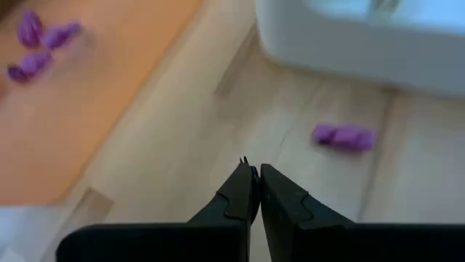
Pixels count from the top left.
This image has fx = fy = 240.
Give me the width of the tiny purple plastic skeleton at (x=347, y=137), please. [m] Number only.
0.014
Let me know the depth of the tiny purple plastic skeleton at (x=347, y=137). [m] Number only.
0.139
